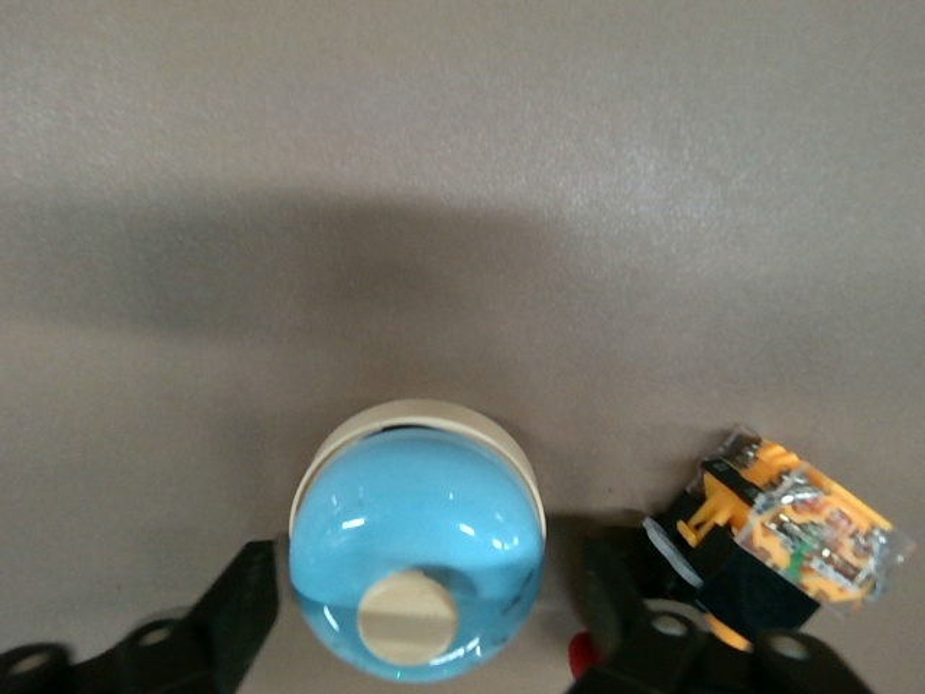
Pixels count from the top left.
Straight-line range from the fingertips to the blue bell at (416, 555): 6.3 cm.
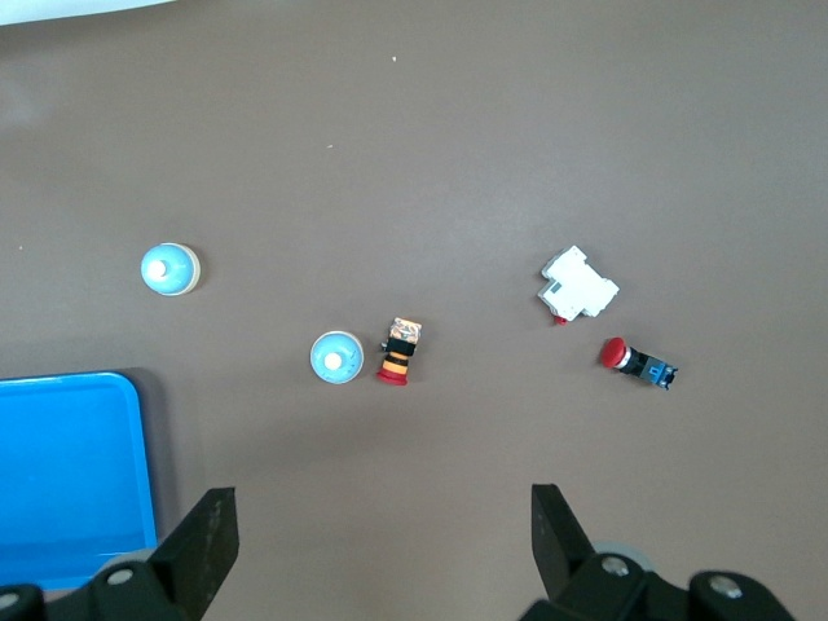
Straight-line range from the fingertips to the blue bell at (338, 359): 41.7 cm.
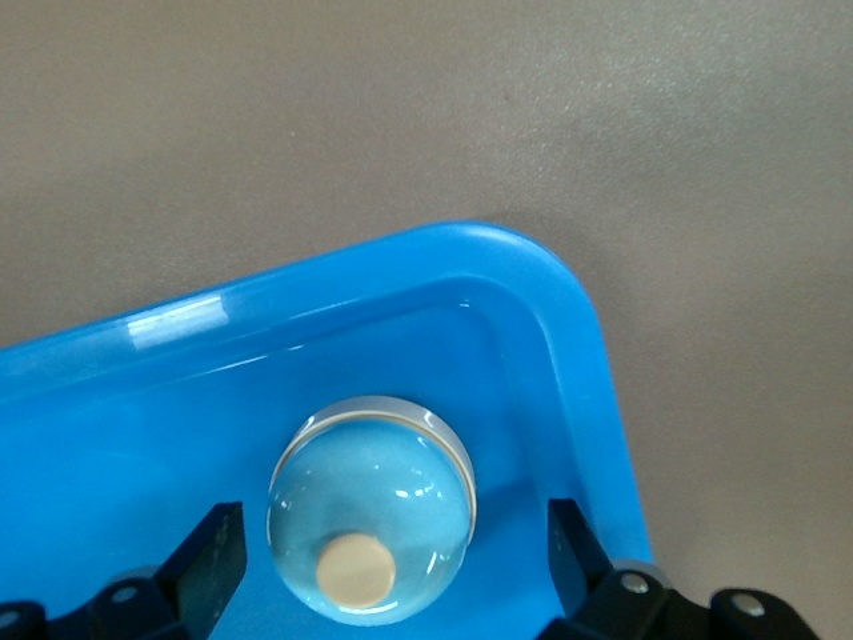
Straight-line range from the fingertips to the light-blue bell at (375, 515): 3.5 cm.
